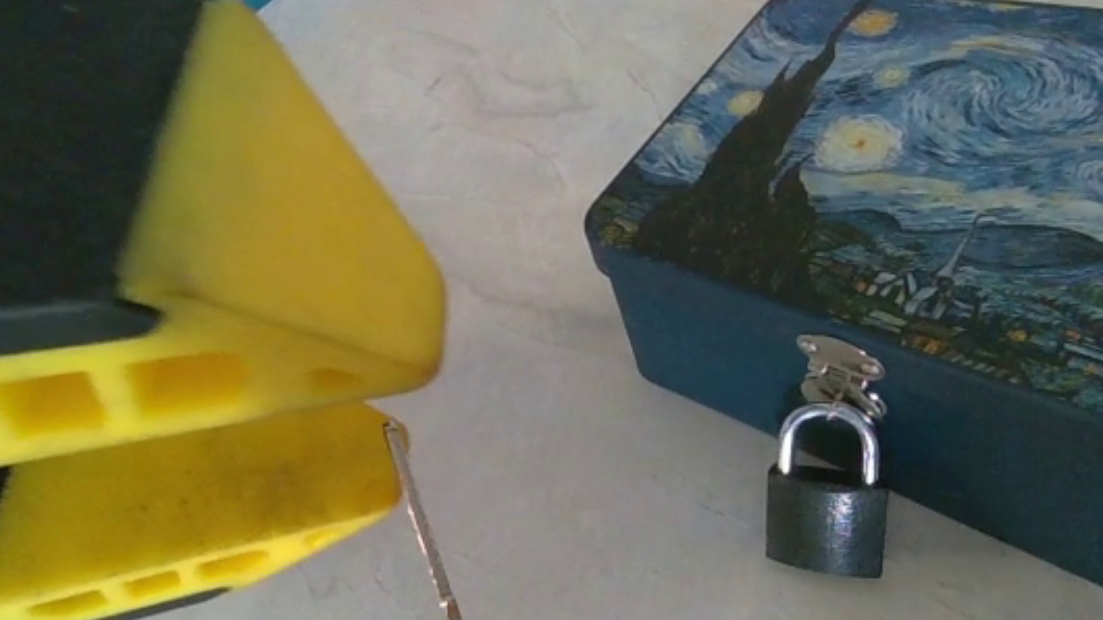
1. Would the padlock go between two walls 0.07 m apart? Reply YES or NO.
YES.
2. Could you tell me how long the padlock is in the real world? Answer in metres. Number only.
0.048
